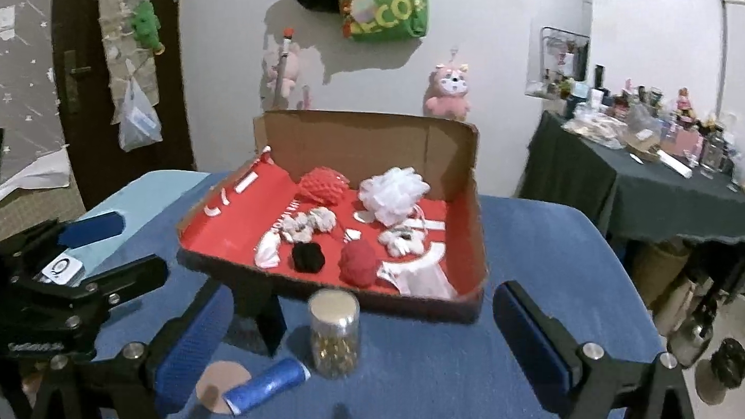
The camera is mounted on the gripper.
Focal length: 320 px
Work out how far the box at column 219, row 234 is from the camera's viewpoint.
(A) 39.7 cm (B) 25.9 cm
A
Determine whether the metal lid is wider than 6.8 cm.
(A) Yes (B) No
B
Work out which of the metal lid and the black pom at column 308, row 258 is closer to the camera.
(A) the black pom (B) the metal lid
B
